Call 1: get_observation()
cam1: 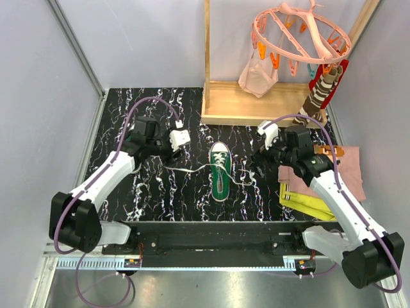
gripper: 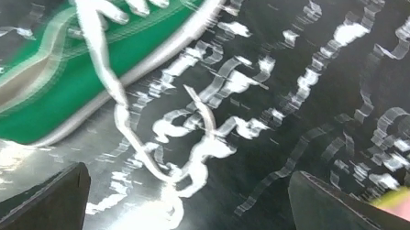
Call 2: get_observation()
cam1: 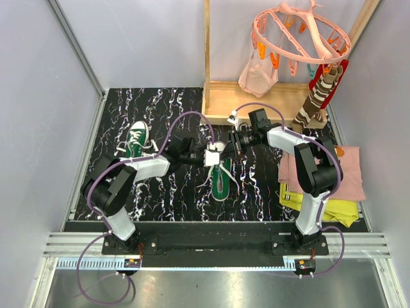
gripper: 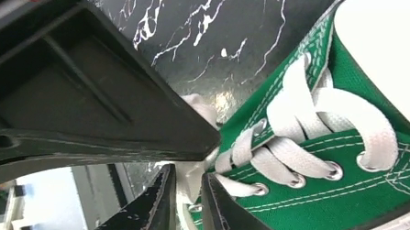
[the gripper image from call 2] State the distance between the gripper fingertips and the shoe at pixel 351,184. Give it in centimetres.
about 6.6 cm
